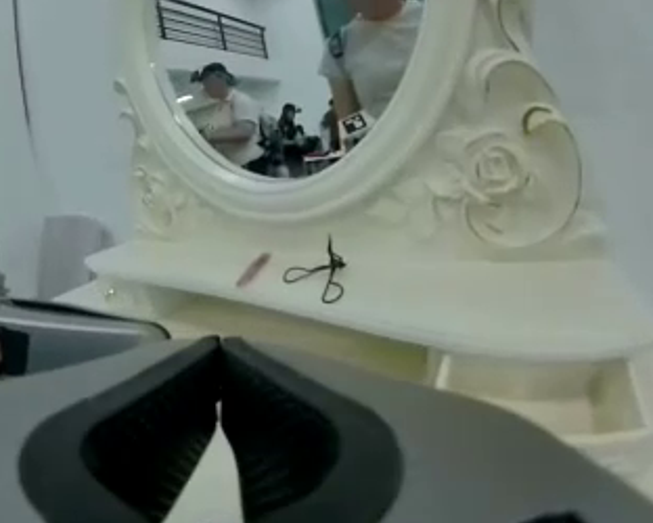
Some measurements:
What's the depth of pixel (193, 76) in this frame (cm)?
about 41.5 cm
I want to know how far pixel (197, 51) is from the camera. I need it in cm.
about 39.4 cm
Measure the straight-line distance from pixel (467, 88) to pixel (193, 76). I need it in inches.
about 15.7 in
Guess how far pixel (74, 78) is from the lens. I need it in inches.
about 21.4 in
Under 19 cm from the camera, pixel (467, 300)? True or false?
false
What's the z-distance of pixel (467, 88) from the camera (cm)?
about 27.2 cm
